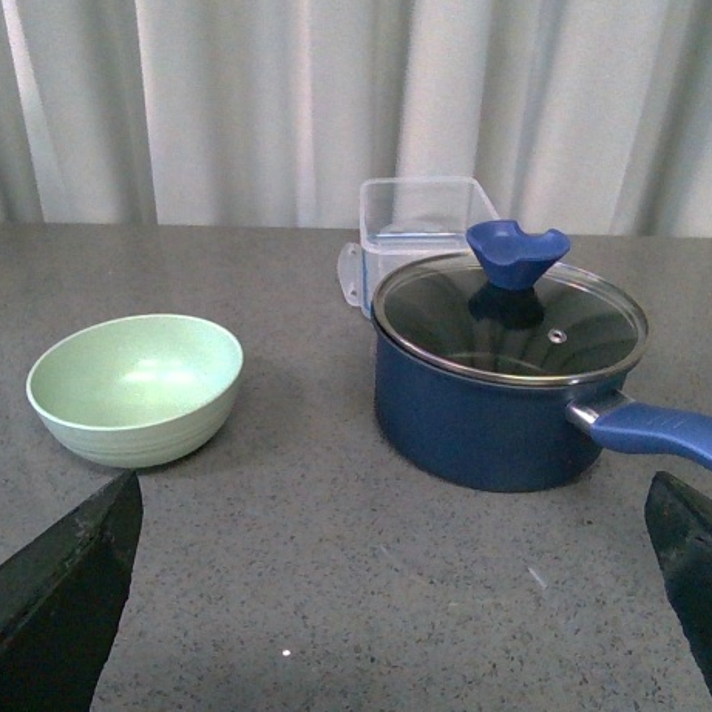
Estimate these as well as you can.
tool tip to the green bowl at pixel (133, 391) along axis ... 29.7 centimeters.
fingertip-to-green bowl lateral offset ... 15.4 centimeters left.
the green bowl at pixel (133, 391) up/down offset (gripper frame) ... 18.3 centimeters down.
